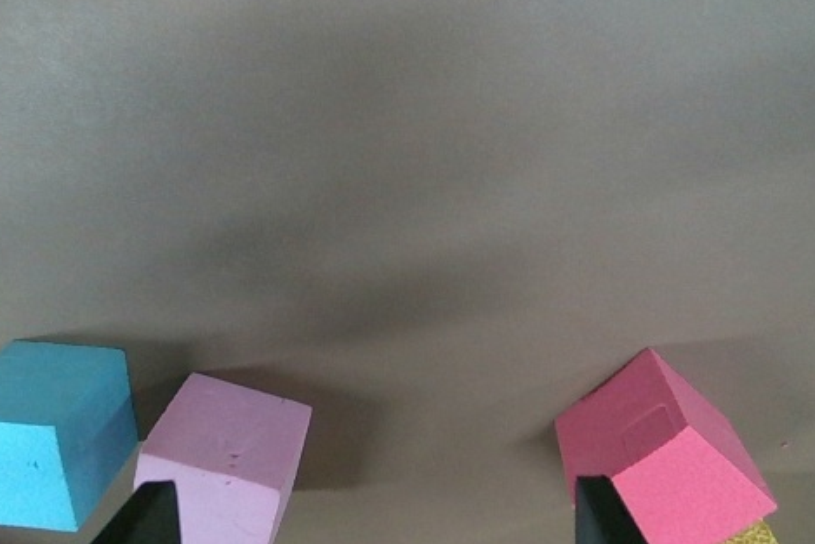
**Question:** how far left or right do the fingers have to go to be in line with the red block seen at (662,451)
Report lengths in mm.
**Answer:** From here, 106 mm to the right.

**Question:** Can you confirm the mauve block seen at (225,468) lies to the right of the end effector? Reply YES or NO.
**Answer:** NO.

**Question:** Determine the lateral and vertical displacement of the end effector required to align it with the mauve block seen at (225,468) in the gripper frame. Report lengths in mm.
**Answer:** It's 73 mm to the left and 51 mm down.

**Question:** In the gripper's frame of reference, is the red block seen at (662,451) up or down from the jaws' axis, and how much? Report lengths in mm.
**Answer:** The up/down offset of the red block seen at (662,451) from the tool axis, in gripper coordinates, is 34 mm down.

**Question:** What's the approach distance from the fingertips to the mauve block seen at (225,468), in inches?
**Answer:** 4.6 in from the fingertips.

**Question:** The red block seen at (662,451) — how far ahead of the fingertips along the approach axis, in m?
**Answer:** About 0.096 m along the axis.

